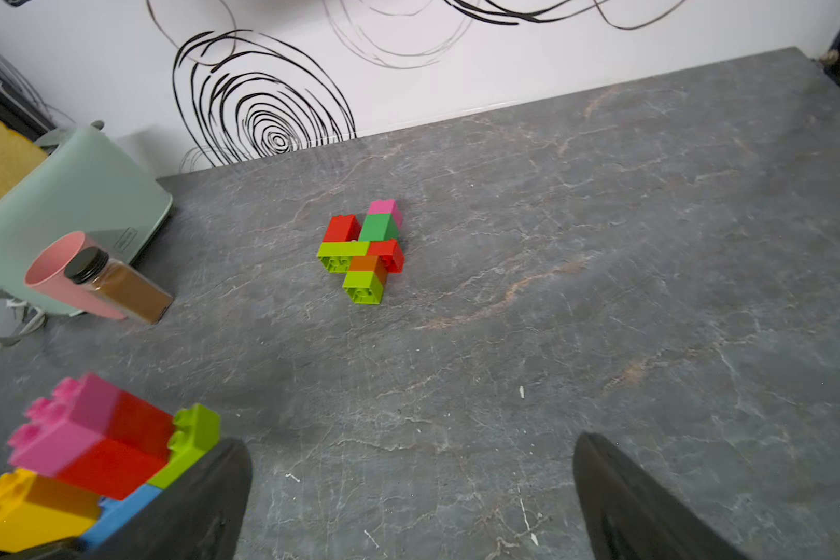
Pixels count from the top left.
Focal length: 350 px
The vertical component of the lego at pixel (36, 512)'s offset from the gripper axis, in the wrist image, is 10.3 centimetres down.
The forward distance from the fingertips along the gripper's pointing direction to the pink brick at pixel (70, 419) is 5.2 centimetres.
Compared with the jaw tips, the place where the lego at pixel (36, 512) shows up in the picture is lower.
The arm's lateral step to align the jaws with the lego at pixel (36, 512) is 19.5 centimetres left.
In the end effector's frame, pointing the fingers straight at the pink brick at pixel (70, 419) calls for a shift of 16.5 centimetres left and 5.3 centimetres down.
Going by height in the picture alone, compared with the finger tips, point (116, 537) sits lower.
